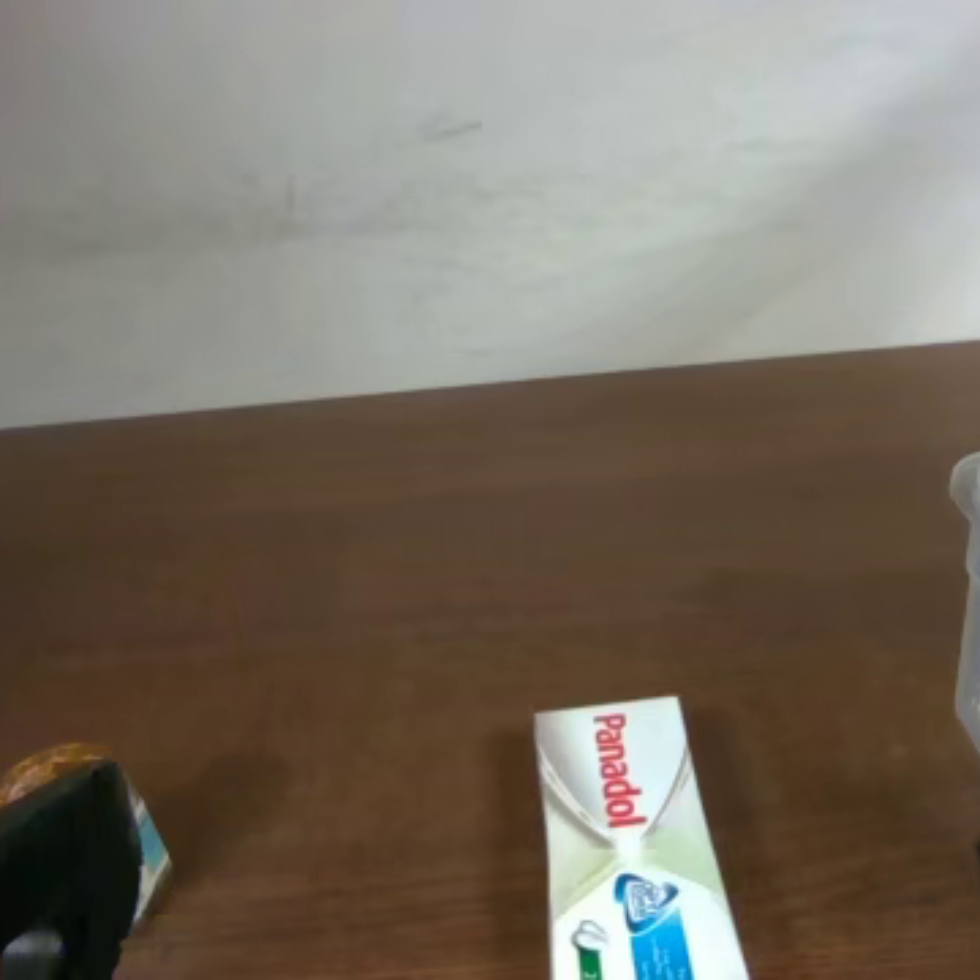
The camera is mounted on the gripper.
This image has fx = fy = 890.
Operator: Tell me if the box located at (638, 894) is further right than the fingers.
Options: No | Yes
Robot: Yes
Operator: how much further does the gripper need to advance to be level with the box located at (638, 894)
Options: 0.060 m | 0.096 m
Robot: 0.096 m
